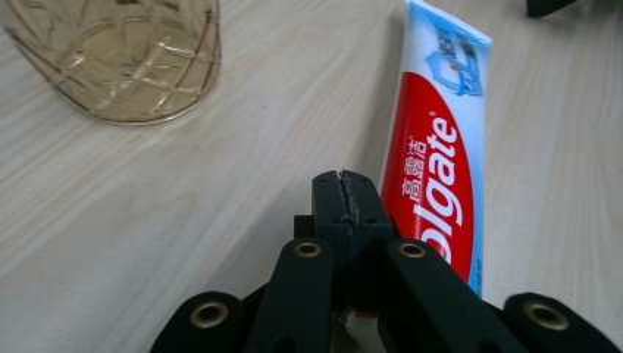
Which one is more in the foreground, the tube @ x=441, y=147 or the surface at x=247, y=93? tube @ x=441, y=147
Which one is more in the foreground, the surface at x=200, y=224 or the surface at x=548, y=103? surface at x=200, y=224
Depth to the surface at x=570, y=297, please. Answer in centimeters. 12.9
